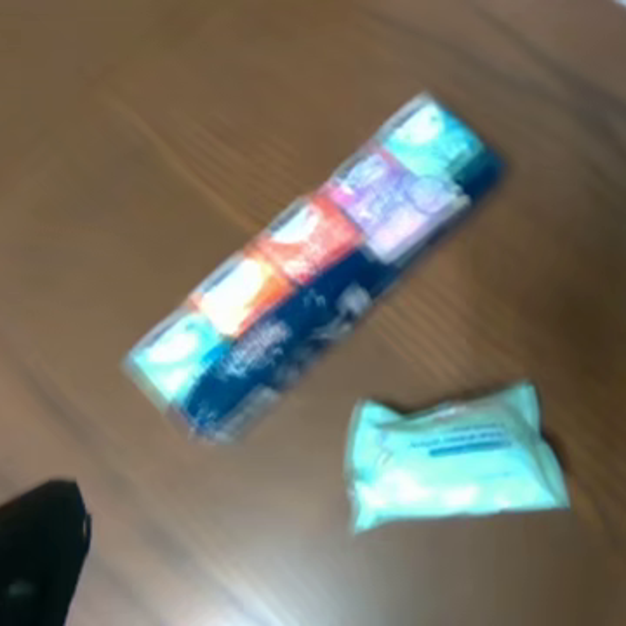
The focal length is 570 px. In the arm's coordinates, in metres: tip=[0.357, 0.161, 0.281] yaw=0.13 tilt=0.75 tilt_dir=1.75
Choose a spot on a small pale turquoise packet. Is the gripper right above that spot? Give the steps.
Small pale turquoise packet: pixel (456, 459)
Spot straight below the gripper: (376, 491)
Error right in the picture ≈ 0.049 m
Error up in the picture ≈ 0.019 m
Picture right, in the arm's axes = (cos(yaw), sin(yaw)) = (cos(0.13), sin(0.13)) = (0.992, 0.130)
Picture up, in the arm's axes = (-sin(yaw), cos(yaw)) = (-0.130, 0.992)
Move = error right × picture right + error up × picture up = 0.049 × (0.992, 0.130) + 0.019 × (-0.130, 0.992) = (0.046, 0.025) m
Goal = tip + move = (0.357, 0.161) + (0.046, 0.025) = (0.403, 0.186) m
Length of the move = √(0.046² + 0.025²) = 0.052 m
Lined up (within 0.02 m)? 0.052 ≥ 0.02, so no
